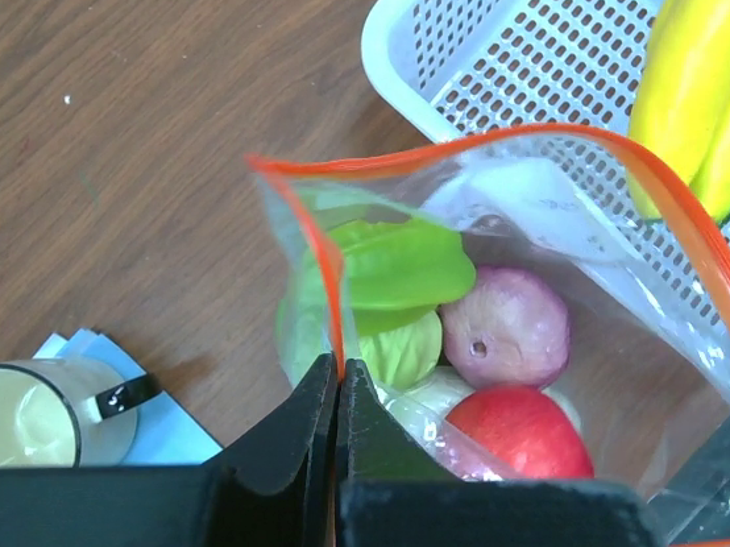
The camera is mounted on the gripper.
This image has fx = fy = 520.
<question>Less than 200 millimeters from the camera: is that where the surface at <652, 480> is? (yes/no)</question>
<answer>no</answer>
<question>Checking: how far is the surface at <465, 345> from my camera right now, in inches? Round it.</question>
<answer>Its depth is about 11 inches.</answer>
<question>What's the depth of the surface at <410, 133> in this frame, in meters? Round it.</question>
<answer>Estimated at 0.37 meters.</answer>
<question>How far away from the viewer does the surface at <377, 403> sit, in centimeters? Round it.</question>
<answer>11 centimeters from the camera.</answer>
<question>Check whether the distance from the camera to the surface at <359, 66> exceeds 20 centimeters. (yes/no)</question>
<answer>yes</answer>
